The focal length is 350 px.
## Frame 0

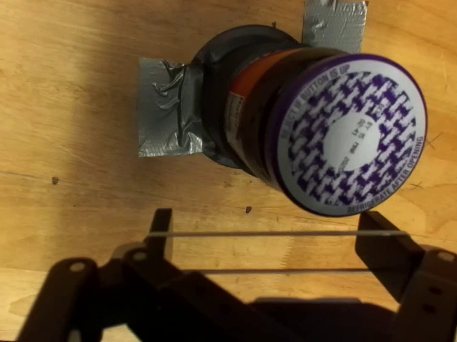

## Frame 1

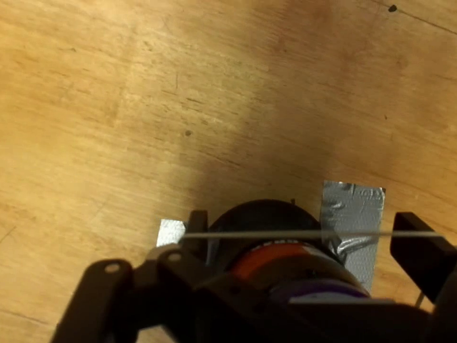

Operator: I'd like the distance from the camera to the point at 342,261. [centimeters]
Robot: Roughly 26.5 cm from the viewpoint.
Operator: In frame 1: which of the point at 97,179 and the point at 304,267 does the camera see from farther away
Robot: the point at 97,179
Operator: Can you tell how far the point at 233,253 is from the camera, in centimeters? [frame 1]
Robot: Roughly 20.9 cm from the viewpoint.
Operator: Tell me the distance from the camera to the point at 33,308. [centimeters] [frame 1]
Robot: 25.5 cm, roughly.
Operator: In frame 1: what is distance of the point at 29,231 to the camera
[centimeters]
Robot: It's about 25.3 cm away.
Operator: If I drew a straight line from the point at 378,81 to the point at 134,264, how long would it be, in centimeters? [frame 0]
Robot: About 10.9 cm apart.
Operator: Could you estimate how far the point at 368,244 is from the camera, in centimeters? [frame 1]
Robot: The camera is 26.6 cm from the point at 368,244.
